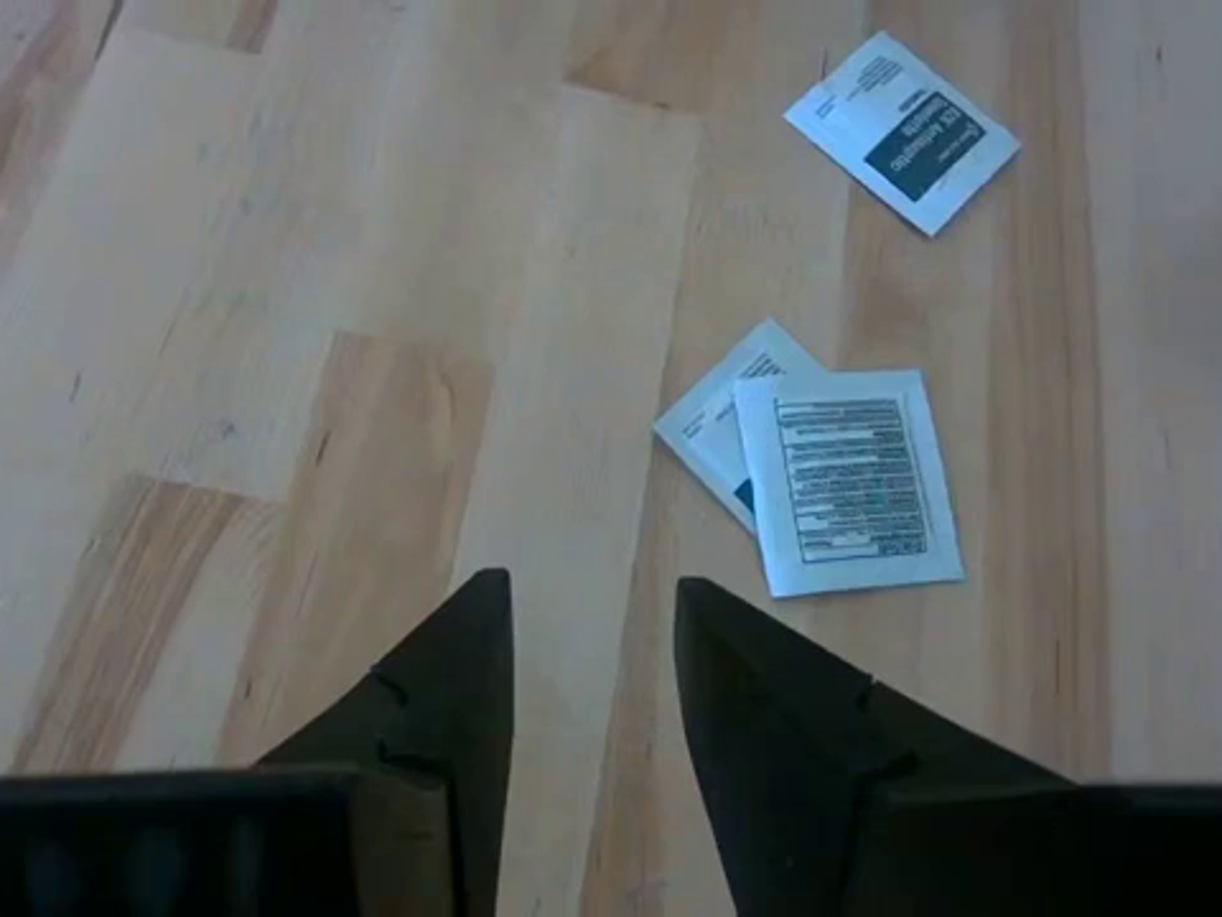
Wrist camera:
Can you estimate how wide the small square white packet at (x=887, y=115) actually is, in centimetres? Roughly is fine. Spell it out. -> Six centimetres
